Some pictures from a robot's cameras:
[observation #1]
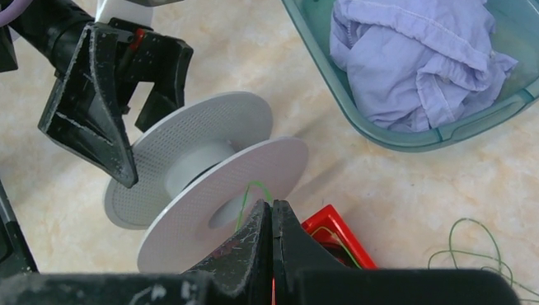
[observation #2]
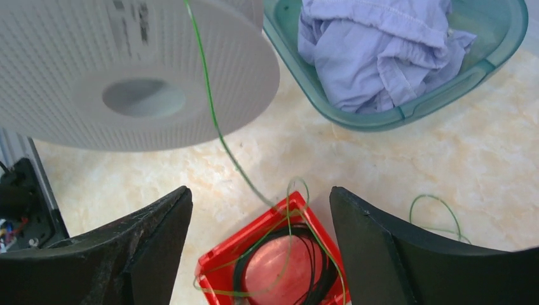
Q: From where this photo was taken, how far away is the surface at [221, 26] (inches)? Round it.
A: approximately 6 inches
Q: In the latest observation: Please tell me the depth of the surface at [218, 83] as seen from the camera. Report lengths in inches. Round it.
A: approximately 7 inches
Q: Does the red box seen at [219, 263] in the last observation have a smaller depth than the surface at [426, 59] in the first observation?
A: yes
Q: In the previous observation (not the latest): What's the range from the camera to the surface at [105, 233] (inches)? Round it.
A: approximately 19 inches
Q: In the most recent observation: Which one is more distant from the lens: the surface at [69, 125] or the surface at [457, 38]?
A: the surface at [457, 38]
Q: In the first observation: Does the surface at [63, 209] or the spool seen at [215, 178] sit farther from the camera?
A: the surface at [63, 209]
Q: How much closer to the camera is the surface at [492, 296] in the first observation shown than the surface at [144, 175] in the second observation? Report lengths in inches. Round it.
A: 17 inches
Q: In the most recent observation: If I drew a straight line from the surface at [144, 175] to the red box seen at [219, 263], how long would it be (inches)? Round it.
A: approximately 9 inches
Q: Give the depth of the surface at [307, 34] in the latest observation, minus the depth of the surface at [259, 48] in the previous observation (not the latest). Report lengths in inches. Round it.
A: -5 inches
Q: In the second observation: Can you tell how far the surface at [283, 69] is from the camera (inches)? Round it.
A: approximately 18 inches
